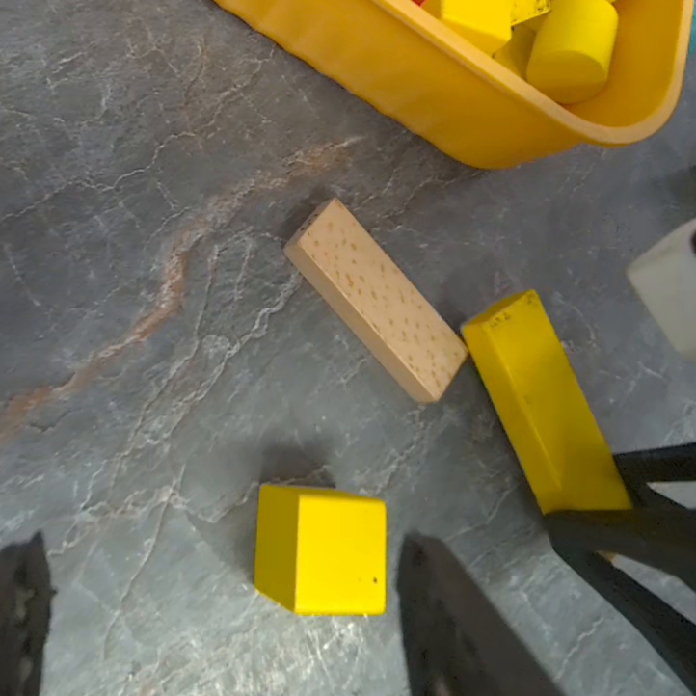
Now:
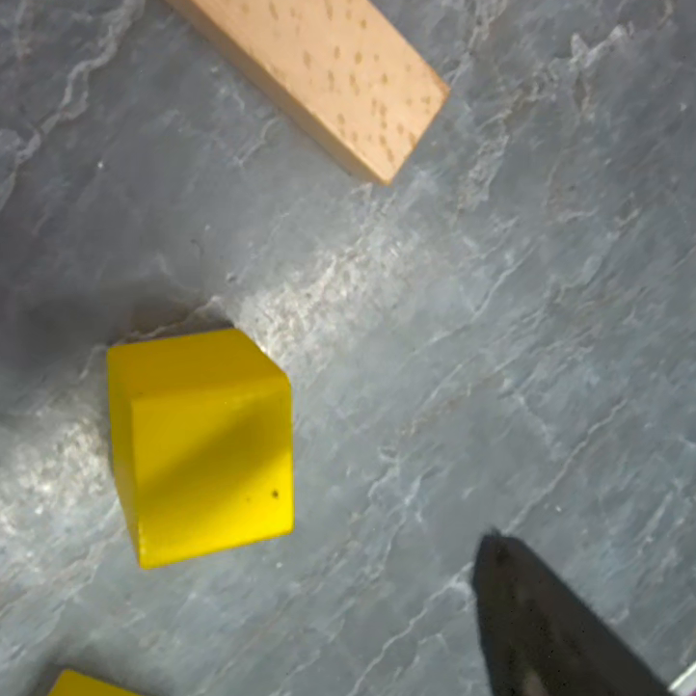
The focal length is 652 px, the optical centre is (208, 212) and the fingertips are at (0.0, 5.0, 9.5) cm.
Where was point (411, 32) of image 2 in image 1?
[444, 316]
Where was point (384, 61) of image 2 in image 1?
[432, 328]
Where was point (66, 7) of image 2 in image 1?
[262, 278]
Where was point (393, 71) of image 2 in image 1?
[437, 335]
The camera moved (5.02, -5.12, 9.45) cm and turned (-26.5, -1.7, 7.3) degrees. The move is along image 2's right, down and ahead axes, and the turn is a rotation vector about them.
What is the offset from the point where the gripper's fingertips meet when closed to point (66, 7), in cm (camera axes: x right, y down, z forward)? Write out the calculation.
Match in image 1: (262, 278)
Lens distortion: small
With the camera's turn undone = (262, 278) rotated by (26.5, 1.7, -7.3) degrees = (274, -44)
Parallax in x = 274 - 66 = 208 px
Pixels from centre = 274 - 208 = 66 px
Depth = (focal length × move right - pixels from centre × move ahead) / parallax = (652 × 5.02 - 66 × 9.45) / 208 = (3273.04 - 623.7) / 208 = 2649.34 / 208 = 12.7 cm
Right of the camera ≈ -2.8 cm
Down from the camera ≈ -3.7 cm
From the fingertips = (right, down, depth) - fingertips = (-2.8, -3.7, 12.7) - (0.0, 5.0, 9.5) = (-2.8, -8.7, 3.2) cm
Would the fingertips close on that exact spot? no
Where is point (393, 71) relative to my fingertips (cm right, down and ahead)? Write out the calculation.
Match in image 1: (437, 335)
Lens distortion: small, but non-square pixels can throw off triangulation
Depth by eye ≈ 13.6 cm
Right of the camera ≈ 3.9 cm
Down from the camera ≈ -2.7 cm
From the fingertips = (right, down, depth) - fingertips = (3.9, -2.7, 13.6) - (0.0, 5.0, 9.5) = (3.9, -7.7, 4.1) cm
Would the fingertips close on that exact spot? no
